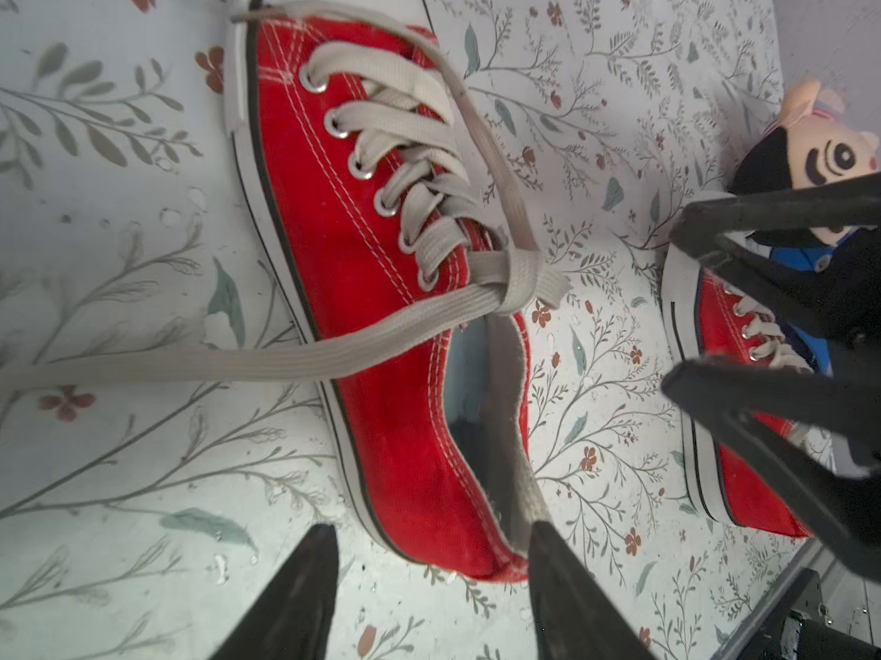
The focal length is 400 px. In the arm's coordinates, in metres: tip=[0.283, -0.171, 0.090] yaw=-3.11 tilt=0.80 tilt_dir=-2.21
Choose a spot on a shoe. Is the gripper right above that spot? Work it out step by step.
Shoe: at (718, 323)
Going straight down, the gripper lands at: (362, 489)
Gap right in the picture ~ 0.293 m
Gap up in the picture ~ 0.073 m
Picture right, in the arm's axes = (cos(yaw), sin(yaw)) = (cos(-3.11), sin(-3.11)) = (-1.000, -0.032)
Picture up, in the arm's axes = (-sin(yaw), cos(yaw)) = (0.032, -1.000)
Move = gap right * picture right + gap up * picture up = 0.293 * (-1.000, -0.032) + 0.073 * (0.032, -1.000) = (-0.291, -0.082) m
New position = tip + move = (0.283, -0.171) + (-0.291, -0.082) = (-0.008, -0.253) m
Distance to move = sqrt((-0.291)**2 + (-0.082)**2) = 0.302 m
Lined up (within 0.02 m)? 0.302 >= 0.02, so no
